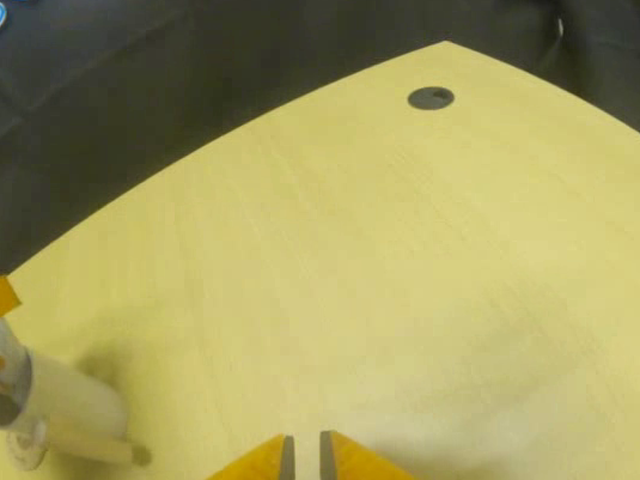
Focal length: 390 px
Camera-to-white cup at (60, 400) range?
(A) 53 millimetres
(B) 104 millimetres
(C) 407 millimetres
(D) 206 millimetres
(D)
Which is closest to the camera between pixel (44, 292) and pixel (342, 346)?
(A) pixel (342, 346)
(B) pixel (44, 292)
(A)
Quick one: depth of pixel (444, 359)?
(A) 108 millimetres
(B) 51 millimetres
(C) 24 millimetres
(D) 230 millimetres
(D)
